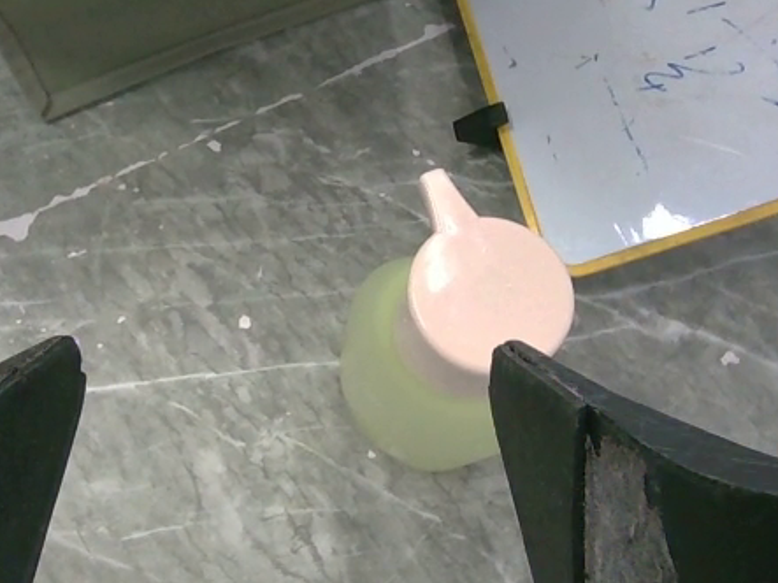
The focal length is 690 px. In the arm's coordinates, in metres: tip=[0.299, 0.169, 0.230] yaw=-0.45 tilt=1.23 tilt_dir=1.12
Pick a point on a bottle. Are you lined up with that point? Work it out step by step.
Bottle: at (436, 362)
Where the gripper would land, going straight down: (305, 449)
Error right in the image ≈ 0.039 m
Error up in the image ≈ 0.009 m
Image right, in the arm's axes = (cos(yaw), sin(yaw)) = (cos(-0.45), sin(-0.45)) = (0.900, -0.435)
Image up, in the arm's axes = (-sin(yaw), cos(yaw)) = (0.435, 0.900)
Move = error right × image right + error up × image up = 0.039 × (0.900, -0.435) + 0.009 × (0.435, 0.900) = (0.039, -0.009) m
Goal = tip + move = (0.299, 0.169) + (0.039, -0.009) = (0.338, 0.160) m
Distance to move = √(0.039² + (-0.009)²) = 0.040 m
Lined up (within 0.02 m)? 0.040 ≥ 0.02, so no
